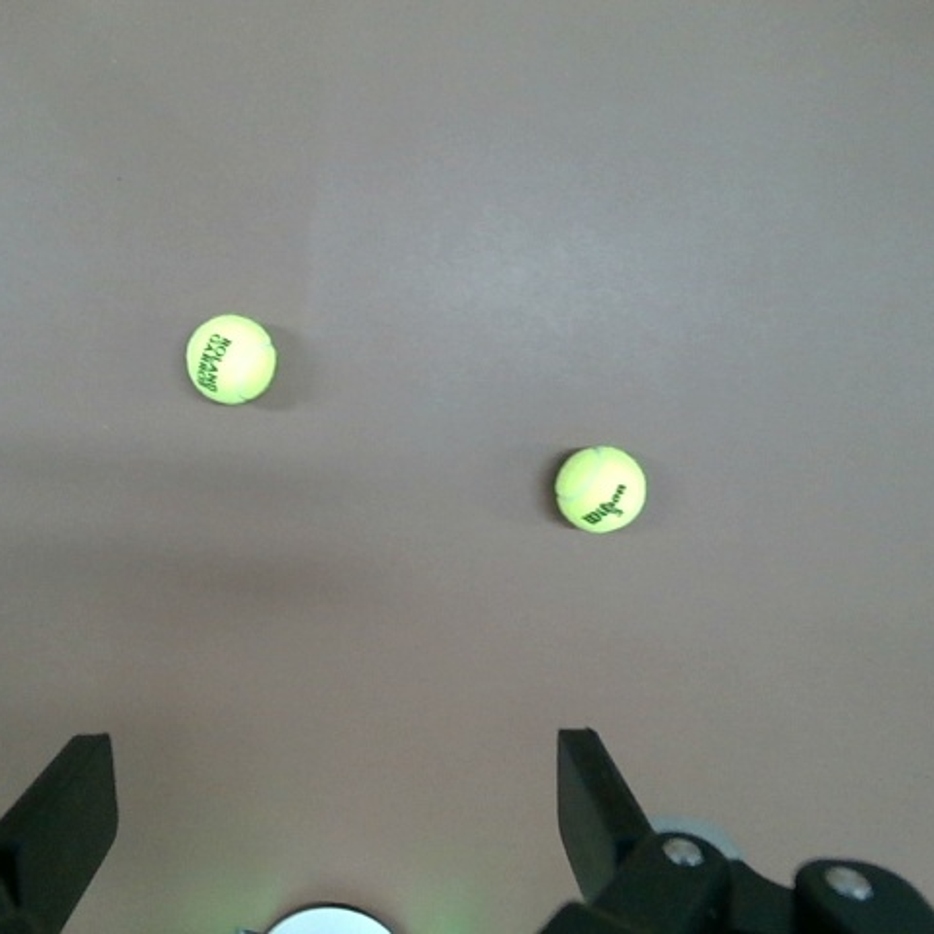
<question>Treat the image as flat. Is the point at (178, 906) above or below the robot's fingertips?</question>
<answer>The point at (178, 906) appears below the robot's fingertips in the image.</answer>
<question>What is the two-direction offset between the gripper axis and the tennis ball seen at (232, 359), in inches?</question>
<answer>Move the gripper 3.9 in left and 3.8 in up.</answer>
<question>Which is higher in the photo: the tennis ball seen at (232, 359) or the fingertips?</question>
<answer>In the photo, the tennis ball seen at (232, 359) appears higher than the fingertips.</answer>
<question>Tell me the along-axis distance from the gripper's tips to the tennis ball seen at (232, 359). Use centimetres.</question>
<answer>Roughly 41.3 cm ahead of the tips.</answer>
